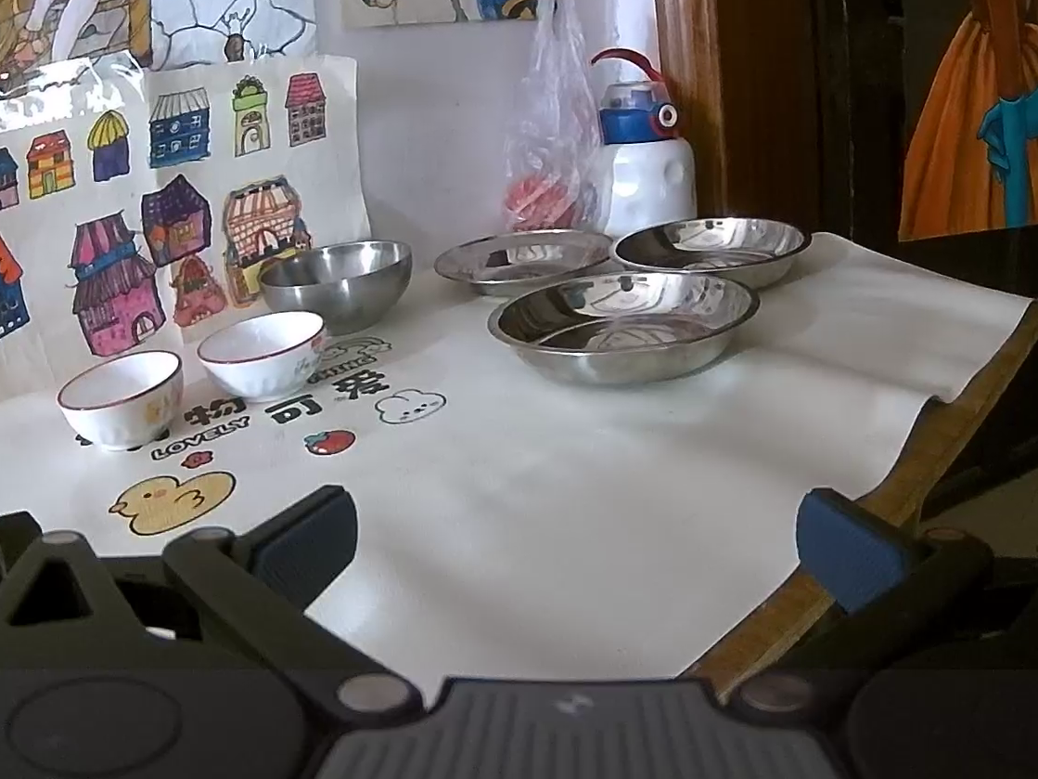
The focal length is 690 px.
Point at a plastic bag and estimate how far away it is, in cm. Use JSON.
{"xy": [556, 115], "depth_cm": 61.5}
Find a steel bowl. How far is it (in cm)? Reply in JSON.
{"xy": [344, 282], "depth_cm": 47.5}
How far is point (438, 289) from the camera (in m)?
0.597
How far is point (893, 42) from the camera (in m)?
0.821
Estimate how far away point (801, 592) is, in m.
0.224
